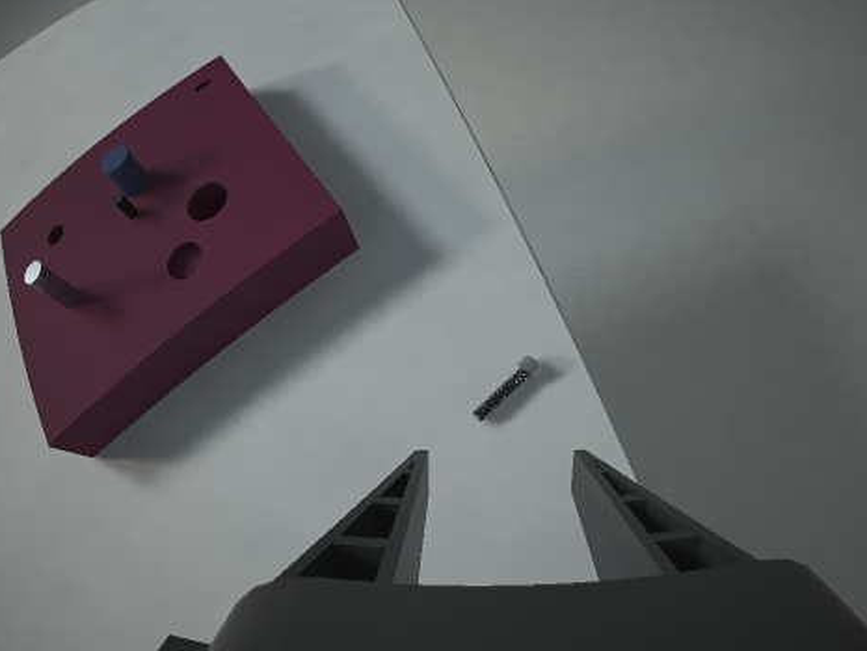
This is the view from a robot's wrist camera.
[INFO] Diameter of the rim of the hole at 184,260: 19 mm
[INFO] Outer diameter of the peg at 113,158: 17 mm
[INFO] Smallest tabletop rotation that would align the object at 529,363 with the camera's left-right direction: 42°
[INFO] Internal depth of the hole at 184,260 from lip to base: 6 mm
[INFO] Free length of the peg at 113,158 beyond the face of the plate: 23 mm
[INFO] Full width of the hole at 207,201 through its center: 22 mm
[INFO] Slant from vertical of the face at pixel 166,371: 0°
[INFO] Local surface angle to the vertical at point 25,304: 90°
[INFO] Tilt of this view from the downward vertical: 21°
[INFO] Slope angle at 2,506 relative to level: 0°
